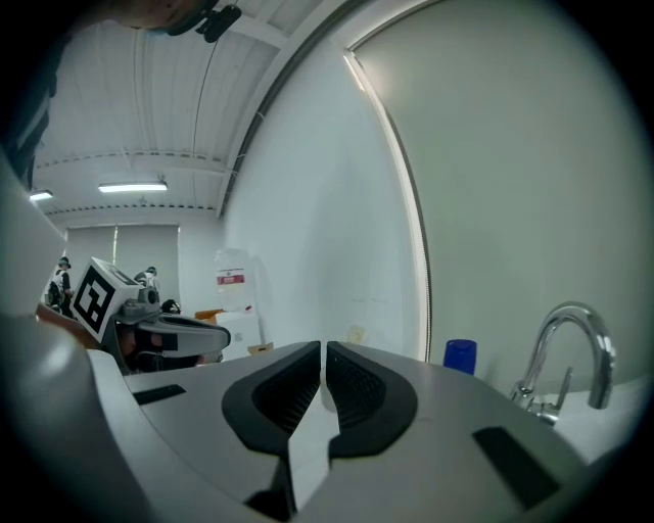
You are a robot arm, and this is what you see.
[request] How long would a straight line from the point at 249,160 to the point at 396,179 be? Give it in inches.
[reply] around 70.8 inches
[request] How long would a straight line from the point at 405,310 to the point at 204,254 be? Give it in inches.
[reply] around 162.0 inches
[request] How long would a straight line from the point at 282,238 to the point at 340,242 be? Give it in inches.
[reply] around 16.2 inches
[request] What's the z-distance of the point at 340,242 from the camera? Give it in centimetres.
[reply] around 46.1 centimetres
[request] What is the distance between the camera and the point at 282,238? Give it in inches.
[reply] around 30.3 inches
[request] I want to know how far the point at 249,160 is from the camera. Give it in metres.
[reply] around 1.489 metres
